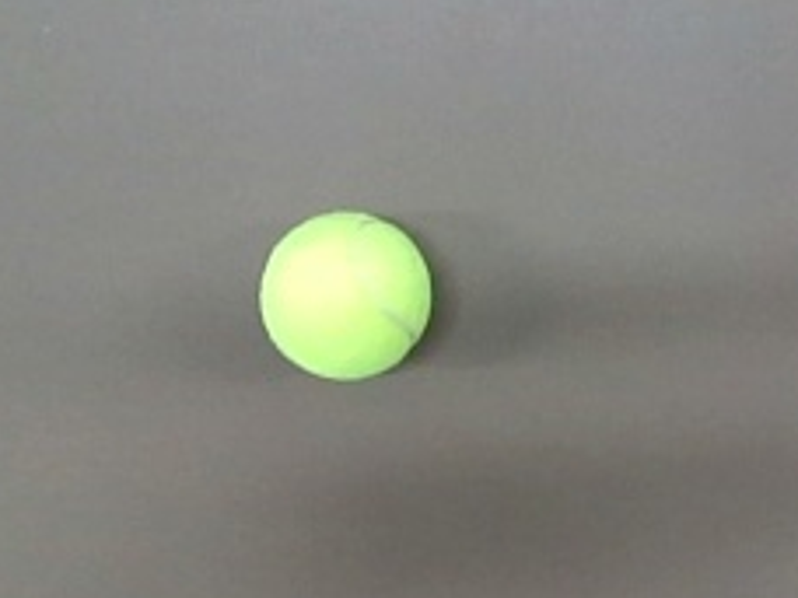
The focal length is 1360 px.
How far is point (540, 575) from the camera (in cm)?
57.2
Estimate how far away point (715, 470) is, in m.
0.560
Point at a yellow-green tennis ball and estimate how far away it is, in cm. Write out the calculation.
Location: (344, 292)
Opposite edges: (260, 297), (432, 297)
Apparent size = 432 - 260 = 172 px
Actual size ≈ 6.5 cm
Depth = focal length * actual size / apparent size = 1360 * 6.5 / 172 = 51.4 cm
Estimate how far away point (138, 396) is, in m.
0.564
